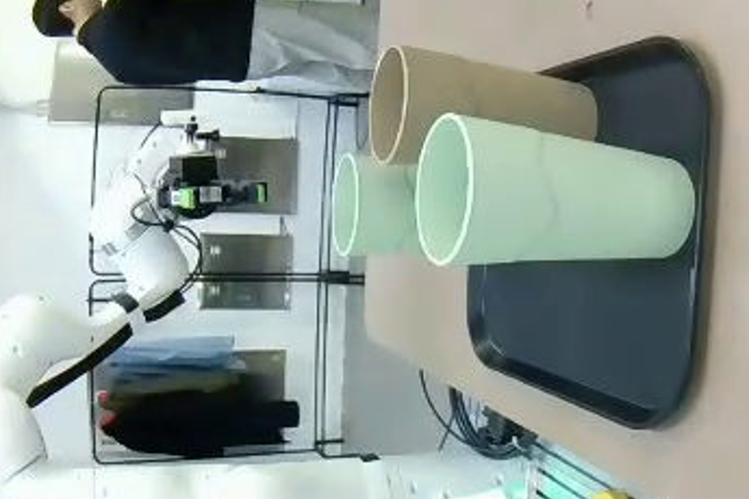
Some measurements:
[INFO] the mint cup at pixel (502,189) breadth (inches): 2.8
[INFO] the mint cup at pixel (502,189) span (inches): 6.8
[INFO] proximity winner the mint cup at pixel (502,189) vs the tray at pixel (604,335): mint cup
